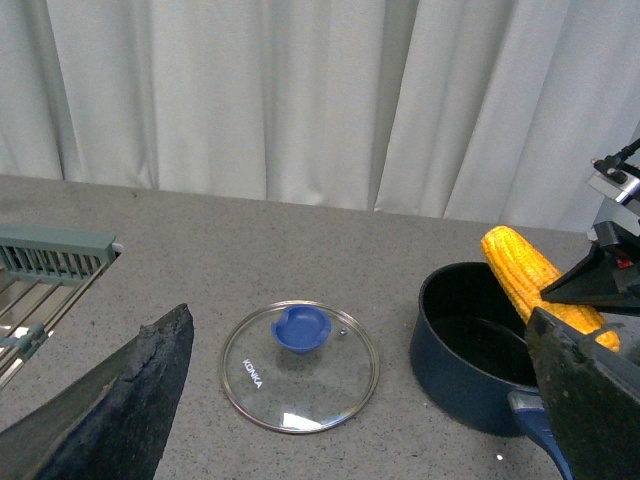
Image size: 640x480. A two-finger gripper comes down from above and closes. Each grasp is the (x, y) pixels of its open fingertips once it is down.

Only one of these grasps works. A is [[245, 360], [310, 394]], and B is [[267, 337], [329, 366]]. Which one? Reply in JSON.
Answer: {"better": "B", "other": "slips"}

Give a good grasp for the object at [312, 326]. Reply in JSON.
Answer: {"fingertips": [[261, 345], [338, 347]]}

